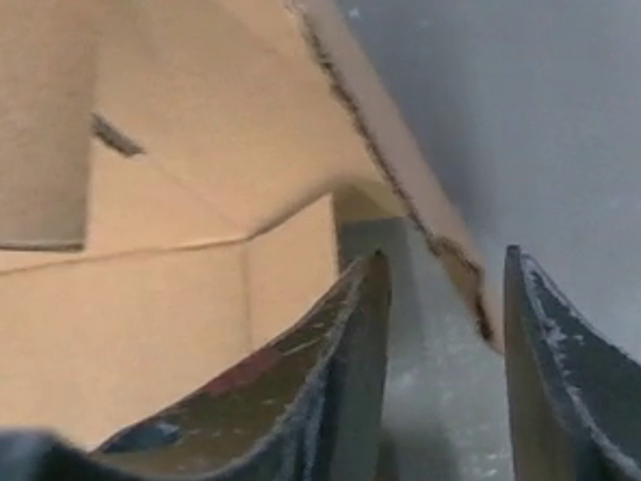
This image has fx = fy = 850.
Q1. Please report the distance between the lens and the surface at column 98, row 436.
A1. 28.4 centimetres, roughly.

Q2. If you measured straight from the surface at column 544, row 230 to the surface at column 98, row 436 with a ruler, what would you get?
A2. I get 15.2 centimetres.

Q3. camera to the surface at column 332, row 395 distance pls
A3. It's roughly 8.9 centimetres from the lens.

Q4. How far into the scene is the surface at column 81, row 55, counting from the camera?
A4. It's roughly 12.8 centimetres from the lens.

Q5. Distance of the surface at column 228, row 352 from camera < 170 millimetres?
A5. No.

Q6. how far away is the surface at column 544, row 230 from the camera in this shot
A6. 24.0 centimetres, roughly.

